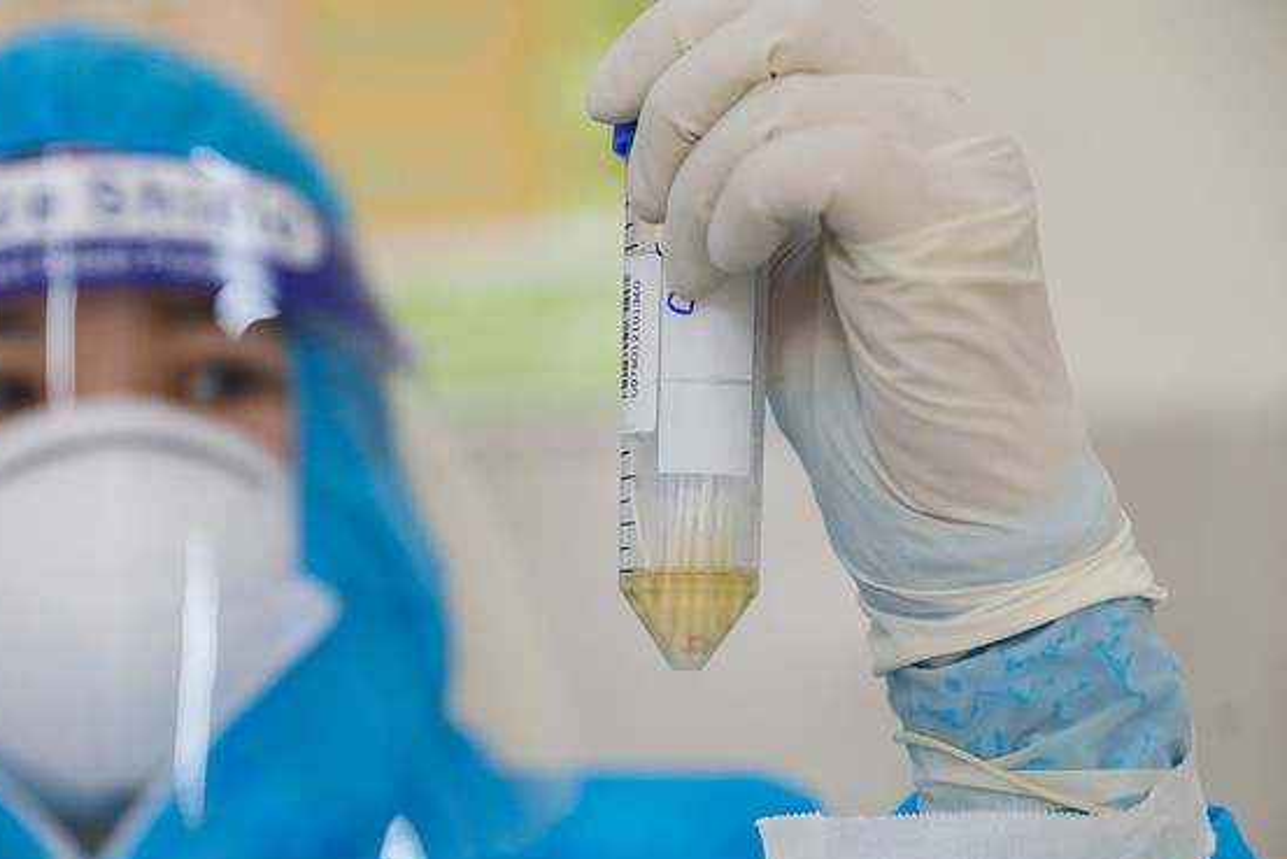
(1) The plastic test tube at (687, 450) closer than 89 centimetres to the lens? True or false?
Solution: True.
